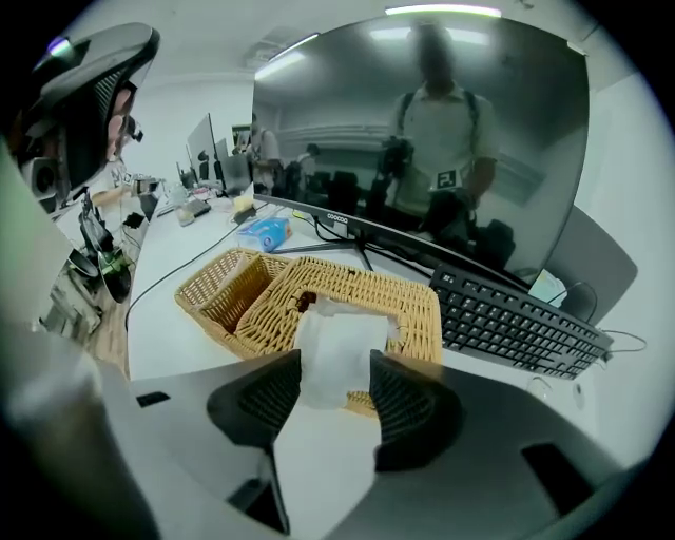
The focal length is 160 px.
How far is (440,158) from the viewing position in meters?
0.15

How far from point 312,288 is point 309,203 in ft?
0.67

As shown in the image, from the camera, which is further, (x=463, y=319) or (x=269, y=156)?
(x=269, y=156)

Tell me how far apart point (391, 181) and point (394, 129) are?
0.07 meters

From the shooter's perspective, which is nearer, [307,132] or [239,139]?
[307,132]

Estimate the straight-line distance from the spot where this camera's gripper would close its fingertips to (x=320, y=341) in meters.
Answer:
0.01

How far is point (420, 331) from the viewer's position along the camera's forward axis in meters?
0.13

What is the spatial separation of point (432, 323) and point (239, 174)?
38.09 inches

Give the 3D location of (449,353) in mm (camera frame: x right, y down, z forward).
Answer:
(168, 120, 193)

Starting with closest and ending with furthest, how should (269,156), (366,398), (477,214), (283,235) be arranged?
(366,398), (477,214), (269,156), (283,235)

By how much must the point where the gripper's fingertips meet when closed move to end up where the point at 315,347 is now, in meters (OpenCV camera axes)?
(-0.009, 0.003, 0.007)

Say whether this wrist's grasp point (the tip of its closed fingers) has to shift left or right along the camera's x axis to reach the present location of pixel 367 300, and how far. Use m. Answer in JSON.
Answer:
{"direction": "right", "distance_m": 0.038}

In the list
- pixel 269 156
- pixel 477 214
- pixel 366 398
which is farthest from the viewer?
pixel 269 156

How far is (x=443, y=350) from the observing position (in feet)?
0.65

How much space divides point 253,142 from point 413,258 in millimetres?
502

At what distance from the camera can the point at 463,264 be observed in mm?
179

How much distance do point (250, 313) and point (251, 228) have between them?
314 millimetres

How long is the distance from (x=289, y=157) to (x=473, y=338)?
1.460 feet

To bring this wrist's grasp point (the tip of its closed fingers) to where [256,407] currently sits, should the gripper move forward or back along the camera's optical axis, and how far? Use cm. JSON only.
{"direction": "back", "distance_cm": 5.4}

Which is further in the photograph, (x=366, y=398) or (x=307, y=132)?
(x=307, y=132)

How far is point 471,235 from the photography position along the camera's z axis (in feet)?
0.53

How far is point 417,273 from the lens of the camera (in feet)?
1.09

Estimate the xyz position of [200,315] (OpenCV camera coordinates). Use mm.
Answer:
(-150, 47, 141)

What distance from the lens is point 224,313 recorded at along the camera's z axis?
186 mm

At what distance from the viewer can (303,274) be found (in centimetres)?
18.4

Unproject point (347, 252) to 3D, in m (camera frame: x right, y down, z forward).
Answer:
(0.026, -0.050, 0.385)

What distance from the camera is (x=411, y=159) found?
166 millimetres
